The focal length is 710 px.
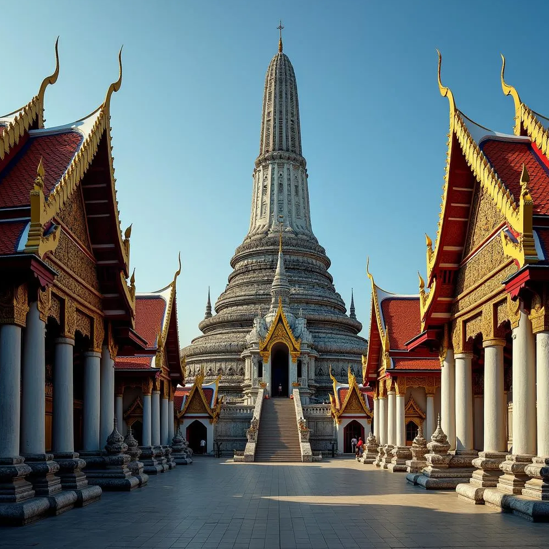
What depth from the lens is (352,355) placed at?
4915 cm

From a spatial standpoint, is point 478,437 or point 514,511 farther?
point 478,437

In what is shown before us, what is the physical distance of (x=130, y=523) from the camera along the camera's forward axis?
446 inches

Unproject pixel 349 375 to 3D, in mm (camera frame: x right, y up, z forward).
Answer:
(3967, -5333, 37628)

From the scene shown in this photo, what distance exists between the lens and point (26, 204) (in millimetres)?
12119

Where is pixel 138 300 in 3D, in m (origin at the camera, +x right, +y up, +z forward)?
(-5.46, -1.05, 28.61)

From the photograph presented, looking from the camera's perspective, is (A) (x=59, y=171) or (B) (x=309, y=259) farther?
(B) (x=309, y=259)

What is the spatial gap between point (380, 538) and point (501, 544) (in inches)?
63.3

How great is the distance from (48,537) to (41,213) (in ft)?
16.4

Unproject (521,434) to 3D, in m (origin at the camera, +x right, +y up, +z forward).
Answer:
(4.27, -2.77, 12.26)

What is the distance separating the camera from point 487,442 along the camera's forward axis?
1445cm

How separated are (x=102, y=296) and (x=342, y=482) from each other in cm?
817

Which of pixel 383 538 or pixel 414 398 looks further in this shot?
pixel 414 398

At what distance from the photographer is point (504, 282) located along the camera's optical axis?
40.1ft

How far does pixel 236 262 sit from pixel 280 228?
4715mm

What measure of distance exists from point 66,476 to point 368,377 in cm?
1840

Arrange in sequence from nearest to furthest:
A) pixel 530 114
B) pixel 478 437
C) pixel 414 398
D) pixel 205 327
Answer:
pixel 530 114 → pixel 478 437 → pixel 414 398 → pixel 205 327

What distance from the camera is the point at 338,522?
447 inches

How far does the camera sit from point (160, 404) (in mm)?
28358

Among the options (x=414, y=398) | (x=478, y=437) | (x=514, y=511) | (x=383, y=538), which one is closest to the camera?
(x=383, y=538)

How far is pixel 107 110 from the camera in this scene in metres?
15.3

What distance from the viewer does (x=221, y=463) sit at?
1153 inches

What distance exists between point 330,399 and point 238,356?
376 inches
